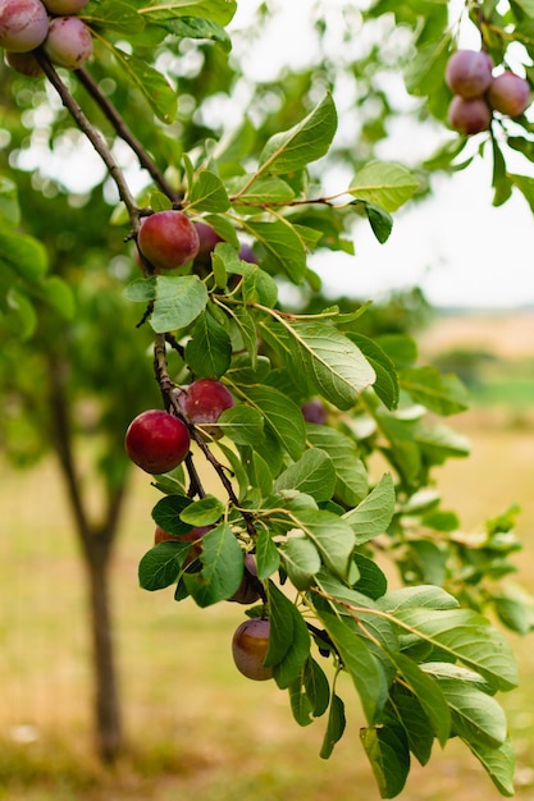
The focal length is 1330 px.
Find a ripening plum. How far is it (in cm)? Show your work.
Pixel: (156, 442)
Edges: (127, 430), (187, 453)
Span in pixels = sqrt((187 - 127)**2 + (453 - 430)**2) = 64 px
Actual span ~ 4.3 cm
Distance = focal length * actual span / span in pixels = 1330 * 4.3 / 64 = 89.4 cm
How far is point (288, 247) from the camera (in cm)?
101.6
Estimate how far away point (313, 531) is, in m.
0.829
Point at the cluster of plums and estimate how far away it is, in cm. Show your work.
Pixel: (482, 91)
Edges: (446, 72), (521, 113)
Span in pixels = sqrt((521 - 446)**2 + (113 - 72)**2) = 85 px
Actual span ~ 7.5 cm
Distance = focal length * actual span / span in pixels = 1330 * 7.5 / 85 = 117.4 cm
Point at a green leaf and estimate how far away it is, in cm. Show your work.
Pixel: (465, 641)
Edges: (397, 609), (516, 672)
Span in pixels = sqrt((516 - 397)**2 + (672 - 609)**2) = 135 px
Actual span ~ 8.9 cm
Distance = focal length * actual span / span in pixels = 1330 * 8.9 / 135 = 87.7 cm
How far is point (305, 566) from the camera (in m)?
0.819
